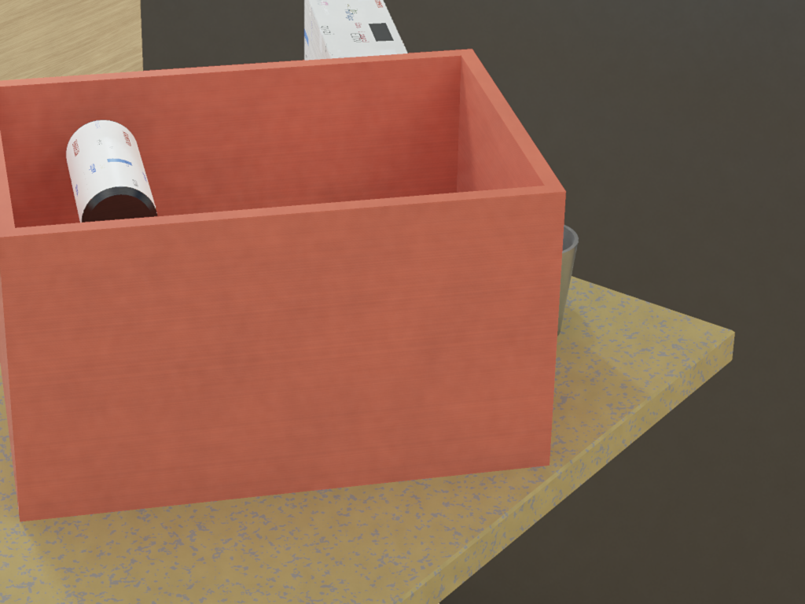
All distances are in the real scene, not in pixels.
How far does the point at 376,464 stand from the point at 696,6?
0.715 m

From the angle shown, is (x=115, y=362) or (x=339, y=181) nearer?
(x=115, y=362)

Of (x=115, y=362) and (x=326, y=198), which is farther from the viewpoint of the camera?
(x=326, y=198)

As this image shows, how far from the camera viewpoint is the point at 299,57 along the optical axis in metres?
2.409

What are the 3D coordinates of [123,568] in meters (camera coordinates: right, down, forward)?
(-0.187, 0.178, 1.479)

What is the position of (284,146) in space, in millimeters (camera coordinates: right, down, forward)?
(-92, -120, 1709)

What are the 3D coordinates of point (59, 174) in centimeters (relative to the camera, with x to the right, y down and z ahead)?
(-26.1, -9.7, 167.9)

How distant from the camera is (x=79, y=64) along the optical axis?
159.13 inches

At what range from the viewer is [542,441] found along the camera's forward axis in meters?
1.589

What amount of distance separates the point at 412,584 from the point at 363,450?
128 millimetres

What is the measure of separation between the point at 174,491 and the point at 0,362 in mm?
242

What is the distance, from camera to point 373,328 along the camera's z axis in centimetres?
151.3

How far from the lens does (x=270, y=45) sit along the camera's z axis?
2.428 meters

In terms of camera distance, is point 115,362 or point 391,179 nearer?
point 115,362

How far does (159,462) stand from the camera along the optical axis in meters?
1.526

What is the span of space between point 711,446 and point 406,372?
2.659 feet

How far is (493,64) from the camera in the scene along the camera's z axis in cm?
225.4

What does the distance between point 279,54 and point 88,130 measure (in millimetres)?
829

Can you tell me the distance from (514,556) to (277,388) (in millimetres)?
1035

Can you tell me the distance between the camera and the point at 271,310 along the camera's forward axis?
1.489 m

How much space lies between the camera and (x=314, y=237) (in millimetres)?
1470
